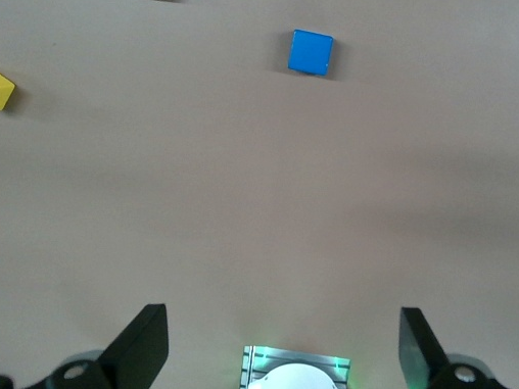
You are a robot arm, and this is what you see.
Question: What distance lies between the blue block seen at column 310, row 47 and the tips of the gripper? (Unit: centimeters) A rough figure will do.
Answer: 40 cm

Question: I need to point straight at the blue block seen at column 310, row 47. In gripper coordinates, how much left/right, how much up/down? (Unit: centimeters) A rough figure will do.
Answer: 1 cm right and 18 cm up

